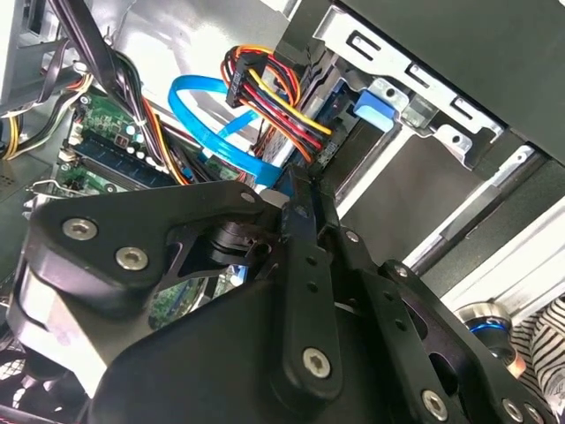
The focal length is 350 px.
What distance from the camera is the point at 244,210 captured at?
0.343 ft

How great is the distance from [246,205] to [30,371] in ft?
1.085

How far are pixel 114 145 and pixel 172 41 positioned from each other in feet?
0.336

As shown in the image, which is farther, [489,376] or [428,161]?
[428,161]

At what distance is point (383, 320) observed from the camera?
0.270 ft

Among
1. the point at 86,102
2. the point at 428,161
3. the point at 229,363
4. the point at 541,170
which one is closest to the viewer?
the point at 229,363

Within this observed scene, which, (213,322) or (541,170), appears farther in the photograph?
(541,170)

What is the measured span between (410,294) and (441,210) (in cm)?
7.8

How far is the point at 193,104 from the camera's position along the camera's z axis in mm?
305

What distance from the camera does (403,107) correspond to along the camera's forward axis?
0.461 ft

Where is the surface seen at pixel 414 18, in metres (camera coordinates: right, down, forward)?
(0.043, -0.062, 0.112)

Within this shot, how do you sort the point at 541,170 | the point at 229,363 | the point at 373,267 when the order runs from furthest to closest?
the point at 541,170
the point at 373,267
the point at 229,363

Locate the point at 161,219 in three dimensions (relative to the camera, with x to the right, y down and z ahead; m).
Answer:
(-0.029, 0.002, 0.084)

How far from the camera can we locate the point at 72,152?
0.300 m

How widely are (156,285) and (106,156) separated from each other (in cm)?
26.2

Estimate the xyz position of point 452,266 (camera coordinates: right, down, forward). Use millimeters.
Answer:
(81, 26, 164)

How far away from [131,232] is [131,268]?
1.1 centimetres

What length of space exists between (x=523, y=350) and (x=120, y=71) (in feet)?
1.750

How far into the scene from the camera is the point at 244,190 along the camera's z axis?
11.5cm

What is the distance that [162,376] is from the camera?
0.056 meters

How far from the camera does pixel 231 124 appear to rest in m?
0.240

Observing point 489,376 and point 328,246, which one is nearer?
point 489,376

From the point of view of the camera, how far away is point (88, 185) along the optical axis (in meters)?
0.332
